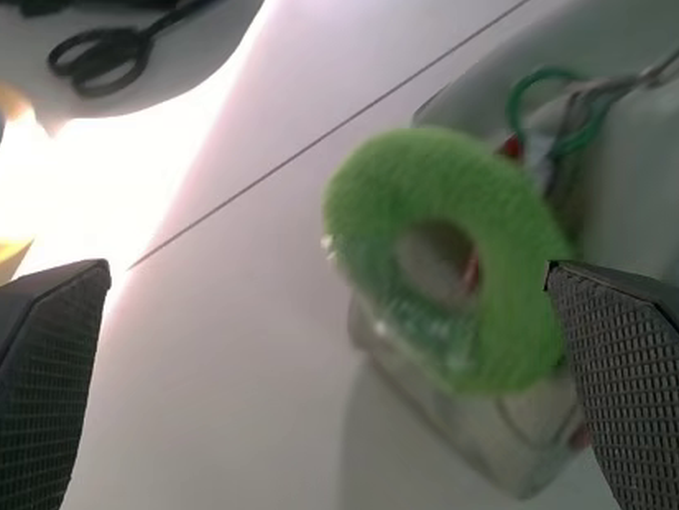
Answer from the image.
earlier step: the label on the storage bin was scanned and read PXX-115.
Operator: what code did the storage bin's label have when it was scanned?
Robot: PXX-115
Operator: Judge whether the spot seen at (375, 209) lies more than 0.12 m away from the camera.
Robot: Yes.
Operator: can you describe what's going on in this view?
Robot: a fuzzy ring-shaped thing is between two dark textured gripper fingers, above a pale surface. there's a bright patch of light on the left with black-handled scissors near the top, and a pale container with some items in it on the right. the picture is a bit blurry.
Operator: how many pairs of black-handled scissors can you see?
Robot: just one
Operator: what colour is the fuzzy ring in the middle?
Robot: green
